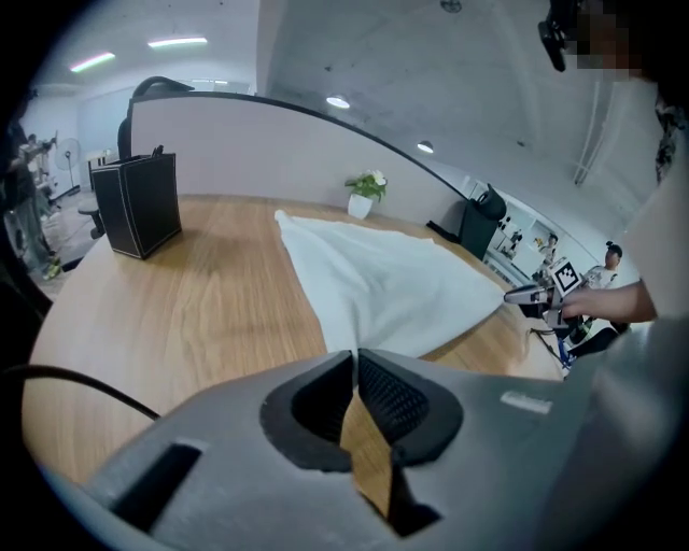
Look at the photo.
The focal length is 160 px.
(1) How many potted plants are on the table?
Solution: One
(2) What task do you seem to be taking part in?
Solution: A white cloth is being spread out or folded on a wooden table using grippers.
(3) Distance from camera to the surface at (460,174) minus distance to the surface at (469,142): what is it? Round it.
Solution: 88 centimeters
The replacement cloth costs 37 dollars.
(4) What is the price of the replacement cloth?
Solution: 37 dollars
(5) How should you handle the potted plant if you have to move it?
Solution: Grip the pot gently, keeping it upright
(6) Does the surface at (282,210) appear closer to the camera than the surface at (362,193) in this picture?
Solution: yes
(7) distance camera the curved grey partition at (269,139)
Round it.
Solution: 30 centimeters
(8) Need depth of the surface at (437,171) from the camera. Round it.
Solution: 473 centimeters
